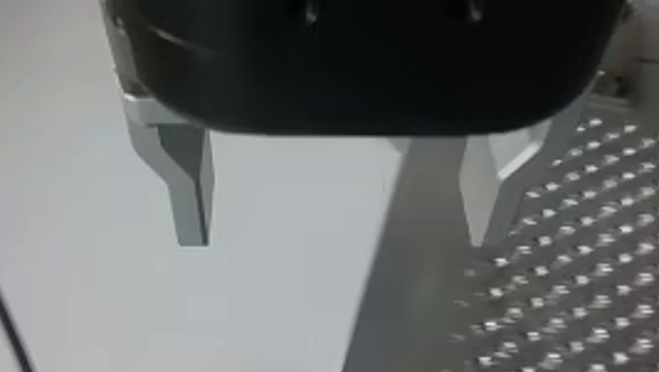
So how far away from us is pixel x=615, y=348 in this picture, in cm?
About 36.6 centimeters.
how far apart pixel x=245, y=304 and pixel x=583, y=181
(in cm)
They're about 20.4 centimeters apart.
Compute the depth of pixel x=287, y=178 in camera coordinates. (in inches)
It's about 17.8 inches away.
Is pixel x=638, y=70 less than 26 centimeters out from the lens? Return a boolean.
False
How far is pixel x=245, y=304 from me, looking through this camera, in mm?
Depth: 386 millimeters.
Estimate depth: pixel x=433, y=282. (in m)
That's 0.388 meters.
